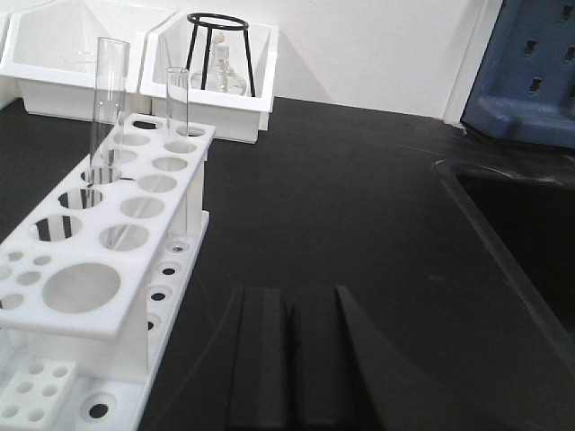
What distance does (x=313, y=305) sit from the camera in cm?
10.3

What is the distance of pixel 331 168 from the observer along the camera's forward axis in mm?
548

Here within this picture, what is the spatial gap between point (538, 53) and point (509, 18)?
0.078m

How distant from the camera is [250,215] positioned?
1.417 feet

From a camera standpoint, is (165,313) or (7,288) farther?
(165,313)

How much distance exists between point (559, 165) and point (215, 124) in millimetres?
501

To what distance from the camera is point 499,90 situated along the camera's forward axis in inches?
28.89

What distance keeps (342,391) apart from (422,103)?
0.753 m

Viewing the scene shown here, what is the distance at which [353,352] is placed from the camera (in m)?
0.084

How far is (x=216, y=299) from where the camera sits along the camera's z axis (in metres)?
0.330

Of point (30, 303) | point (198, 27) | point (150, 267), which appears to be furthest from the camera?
point (198, 27)

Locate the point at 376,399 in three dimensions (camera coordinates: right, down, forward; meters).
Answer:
(0.014, 0.030, 0.068)

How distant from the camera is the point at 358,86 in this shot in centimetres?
75.4

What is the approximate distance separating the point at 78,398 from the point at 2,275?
0.279ft

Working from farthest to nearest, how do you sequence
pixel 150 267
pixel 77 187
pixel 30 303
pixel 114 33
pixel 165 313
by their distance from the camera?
1. pixel 114 33
2. pixel 165 313
3. pixel 77 187
4. pixel 150 267
5. pixel 30 303

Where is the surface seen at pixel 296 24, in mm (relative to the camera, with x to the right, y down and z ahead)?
(14, -277, 702)

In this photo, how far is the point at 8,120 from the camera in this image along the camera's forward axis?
53.2 centimetres

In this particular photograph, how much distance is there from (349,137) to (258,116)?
15.5 cm

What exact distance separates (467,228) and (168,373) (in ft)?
1.106

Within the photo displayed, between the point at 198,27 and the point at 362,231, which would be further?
the point at 198,27

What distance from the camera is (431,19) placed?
69.9 centimetres

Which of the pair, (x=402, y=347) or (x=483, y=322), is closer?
(x=402, y=347)

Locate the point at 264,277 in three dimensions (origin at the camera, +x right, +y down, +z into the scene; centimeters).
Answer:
(-1.9, 6.2, 35.9)
